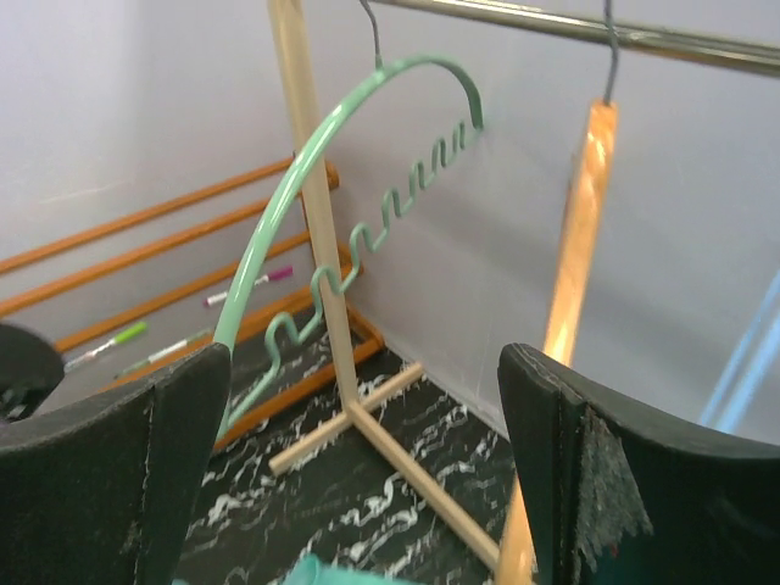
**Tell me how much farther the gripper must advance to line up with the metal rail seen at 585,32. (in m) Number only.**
0.224

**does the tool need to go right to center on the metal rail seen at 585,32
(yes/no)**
Yes.

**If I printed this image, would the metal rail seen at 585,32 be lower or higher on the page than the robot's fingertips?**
Higher.

